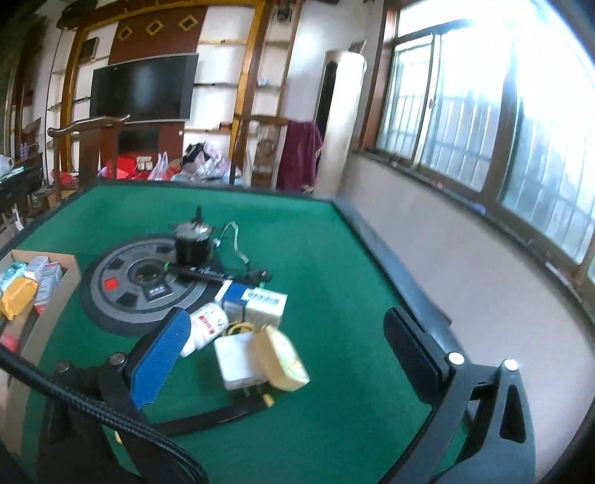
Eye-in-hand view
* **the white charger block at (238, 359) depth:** 18.0 centimeters
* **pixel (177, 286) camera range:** 27.0 centimeters
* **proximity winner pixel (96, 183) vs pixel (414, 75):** pixel (96, 183)
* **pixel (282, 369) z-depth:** 16.3 centimeters
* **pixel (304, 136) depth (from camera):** 104.7 centimeters
